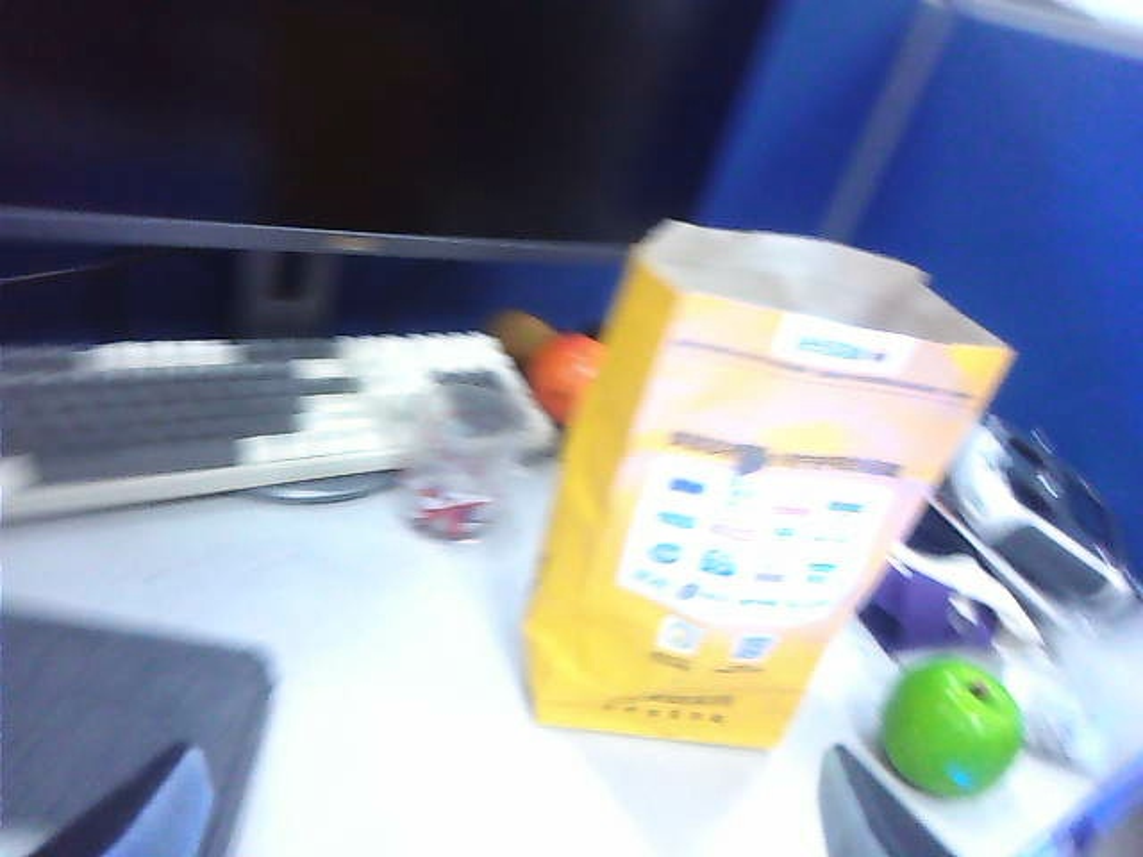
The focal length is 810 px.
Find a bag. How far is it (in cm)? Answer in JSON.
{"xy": [759, 518], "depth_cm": 37.6}
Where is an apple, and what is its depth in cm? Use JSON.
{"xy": [954, 722], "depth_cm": 46.9}
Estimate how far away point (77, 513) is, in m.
0.499
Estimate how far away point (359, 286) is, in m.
0.690
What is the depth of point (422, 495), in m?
0.552
